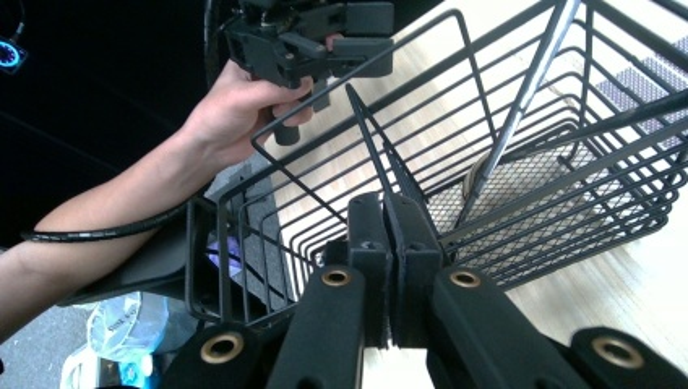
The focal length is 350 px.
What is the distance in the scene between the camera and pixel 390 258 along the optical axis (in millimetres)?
79

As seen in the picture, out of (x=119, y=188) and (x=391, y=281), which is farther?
(x=119, y=188)

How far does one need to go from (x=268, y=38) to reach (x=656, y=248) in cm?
26.6

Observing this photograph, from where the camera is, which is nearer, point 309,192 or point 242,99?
point 309,192

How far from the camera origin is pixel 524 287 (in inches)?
8.62

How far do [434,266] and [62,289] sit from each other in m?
0.435

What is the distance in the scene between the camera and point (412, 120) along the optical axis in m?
0.322

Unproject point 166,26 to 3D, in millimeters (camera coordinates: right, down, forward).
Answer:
(-490, -463, 967)

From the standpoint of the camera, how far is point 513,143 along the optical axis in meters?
0.262

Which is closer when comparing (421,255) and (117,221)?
(421,255)

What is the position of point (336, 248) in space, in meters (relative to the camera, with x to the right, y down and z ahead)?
(-0.002, 0.015, 0.094)

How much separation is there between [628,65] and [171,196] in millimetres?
385

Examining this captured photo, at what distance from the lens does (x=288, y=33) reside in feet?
0.819

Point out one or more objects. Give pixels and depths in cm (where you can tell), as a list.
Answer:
- metal utensil (523, 98): 16.7 cm
- thin black utensil (369, 138)

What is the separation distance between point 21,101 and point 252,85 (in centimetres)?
96.5

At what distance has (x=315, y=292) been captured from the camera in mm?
67

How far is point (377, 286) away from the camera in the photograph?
0.261 feet

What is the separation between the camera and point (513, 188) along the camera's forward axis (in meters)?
0.249
